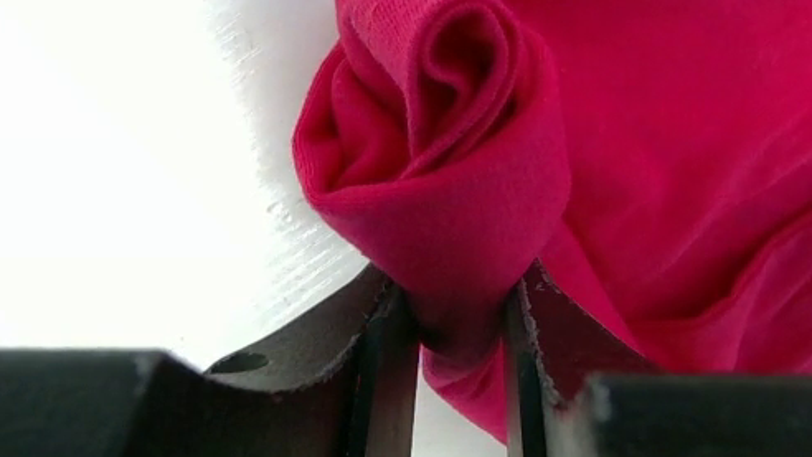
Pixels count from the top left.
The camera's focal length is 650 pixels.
Tell me whether the red cloth seen at <718, 89> sits left of the fingers.
A) No
B) Yes
A)

With 15 millimetres more along my pointing direction, would I still be short of the red cloth seen at <718, 89>?
A) No
B) Yes
B)

